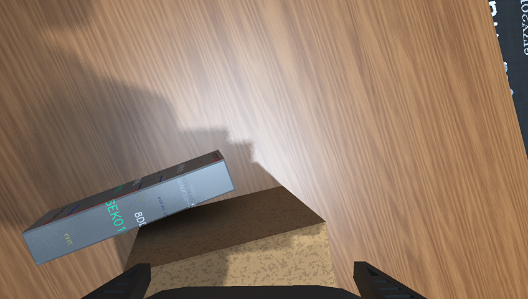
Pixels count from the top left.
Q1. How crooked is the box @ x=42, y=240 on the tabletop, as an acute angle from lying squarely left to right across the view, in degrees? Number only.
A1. 19

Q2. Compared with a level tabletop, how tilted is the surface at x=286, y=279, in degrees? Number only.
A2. 0

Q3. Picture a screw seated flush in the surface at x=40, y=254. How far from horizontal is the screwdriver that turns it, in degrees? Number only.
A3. 90

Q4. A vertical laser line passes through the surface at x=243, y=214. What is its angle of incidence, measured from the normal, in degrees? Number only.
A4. 90

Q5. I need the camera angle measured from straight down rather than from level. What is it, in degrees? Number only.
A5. 14

